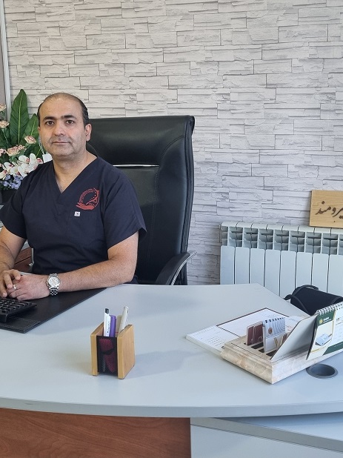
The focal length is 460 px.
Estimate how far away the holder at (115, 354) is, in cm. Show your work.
Opposite edges: (101, 323), (101, 374)
True span ≈ 10.8 cm
Apparent span = 374 − 323 = 51 px
Distance = focal length × true span / apparent span = 460 × 10.8 / 51 = 97.4 cm
